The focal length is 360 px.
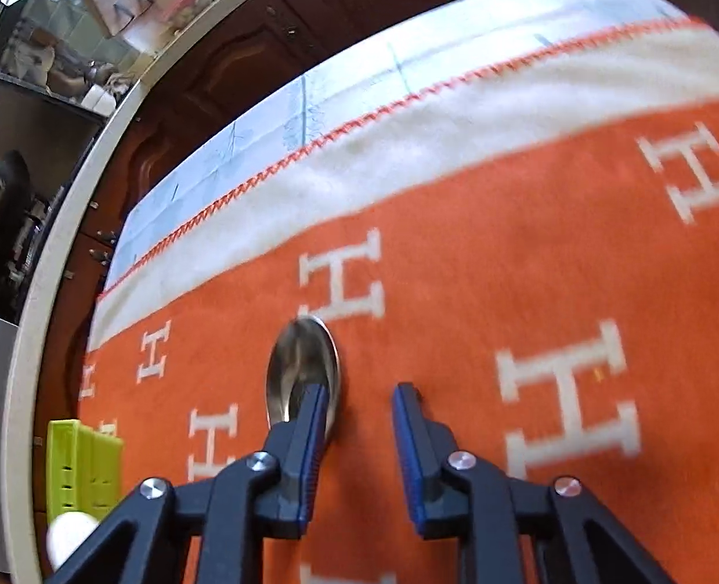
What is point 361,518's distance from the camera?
115 millimetres

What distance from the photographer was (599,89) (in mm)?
126

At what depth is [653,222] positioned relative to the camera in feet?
0.32

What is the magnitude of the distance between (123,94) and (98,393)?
30.32 inches

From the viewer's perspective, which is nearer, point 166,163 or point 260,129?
point 260,129

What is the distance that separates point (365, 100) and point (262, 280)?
0.457 feet

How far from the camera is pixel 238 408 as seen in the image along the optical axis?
0.17 m

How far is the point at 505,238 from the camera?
0.13 m

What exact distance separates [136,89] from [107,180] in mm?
254

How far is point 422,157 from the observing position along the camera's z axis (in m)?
0.17

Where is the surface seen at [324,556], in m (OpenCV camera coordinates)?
(-0.014, 0.107, 0.115)

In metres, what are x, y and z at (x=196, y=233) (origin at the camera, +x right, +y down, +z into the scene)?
(-0.131, -0.048, 0.262)

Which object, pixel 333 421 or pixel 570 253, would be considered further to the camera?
pixel 333 421

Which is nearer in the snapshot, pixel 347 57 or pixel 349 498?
pixel 349 498

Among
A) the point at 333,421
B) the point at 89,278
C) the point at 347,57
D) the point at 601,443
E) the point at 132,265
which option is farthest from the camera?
the point at 89,278

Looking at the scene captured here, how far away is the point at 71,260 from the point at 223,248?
36.8 centimetres

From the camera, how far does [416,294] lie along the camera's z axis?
14.0 cm

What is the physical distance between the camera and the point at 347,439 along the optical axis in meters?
0.13

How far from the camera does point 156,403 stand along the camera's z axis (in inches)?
8.34

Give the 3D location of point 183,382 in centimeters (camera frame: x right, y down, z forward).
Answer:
(-11.2, 5.7, 20.1)

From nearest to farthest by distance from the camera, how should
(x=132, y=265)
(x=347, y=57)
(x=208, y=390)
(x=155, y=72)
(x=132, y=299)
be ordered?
(x=208, y=390) < (x=347, y=57) < (x=132, y=299) < (x=132, y=265) < (x=155, y=72)

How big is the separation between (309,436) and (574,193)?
0.13 metres

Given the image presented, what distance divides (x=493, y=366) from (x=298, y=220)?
0.13 m
